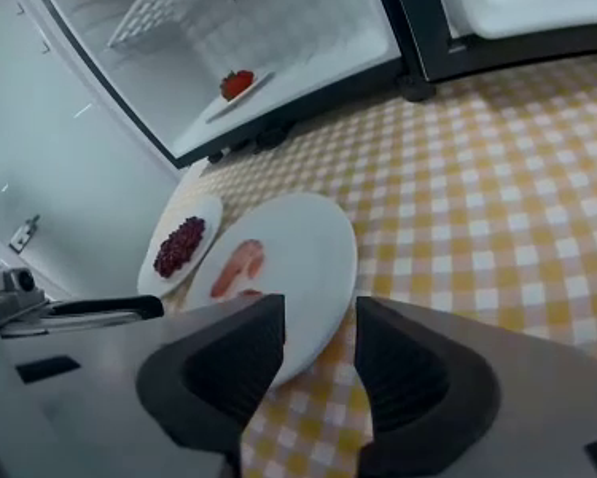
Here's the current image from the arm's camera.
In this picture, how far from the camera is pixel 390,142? about 190 mm
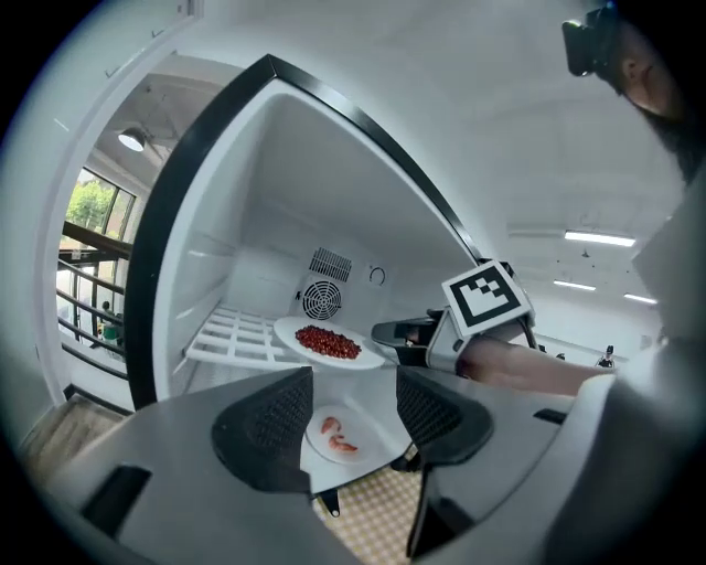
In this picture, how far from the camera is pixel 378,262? about 398 mm
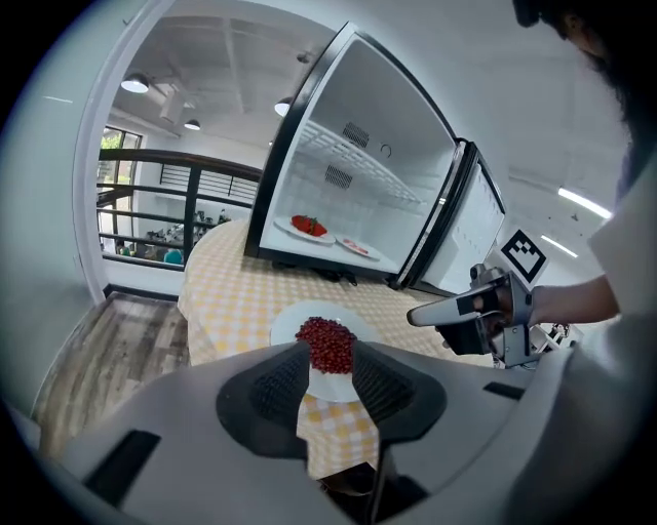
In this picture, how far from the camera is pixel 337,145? about 257 mm
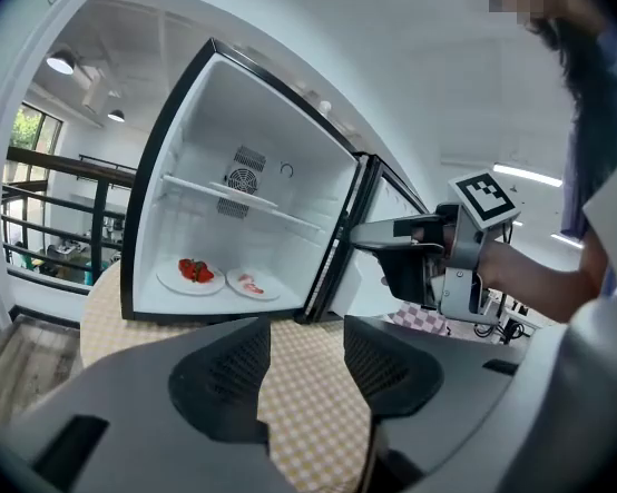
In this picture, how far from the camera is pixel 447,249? about 145 mm
